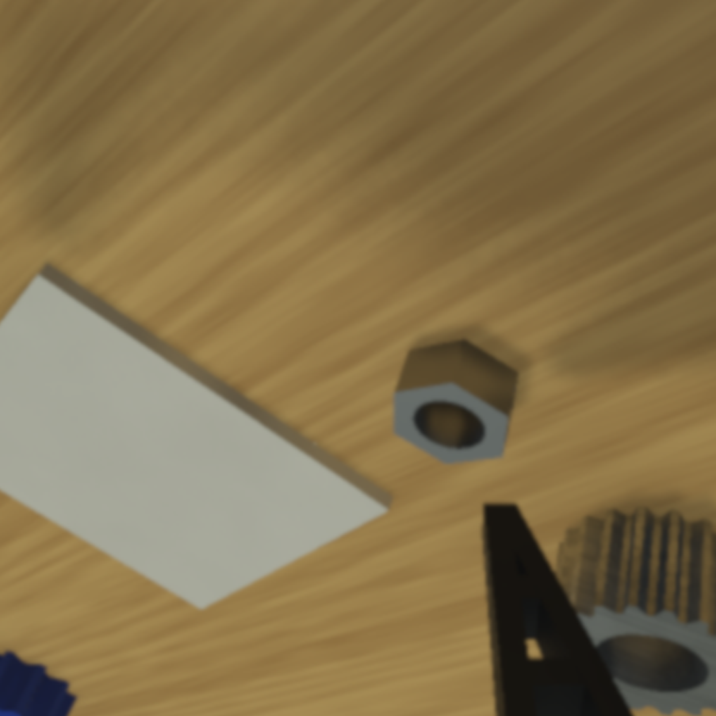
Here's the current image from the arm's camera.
The camera sees the spot at pixel [652, 583] at a depth of 14.9 cm.
From the gear at pixel [669, 600] to the spot at pixel [155, 172] it is 9.4 cm.
Seen from the camera, the gear at pixel [669, 600] lies at a depth of 14.4 cm.
Looking through the camera, the nut at pixel [460, 384] is about 13.4 cm away.
Comparing the spot at pixel [155, 172] and the tile at pixel [141, 448], the more distant object is the tile at pixel [141, 448].
Between the spot at pixel [96, 341] and the spot at pixel [24, 493], the lens is nearest to the spot at pixel [96, 341].
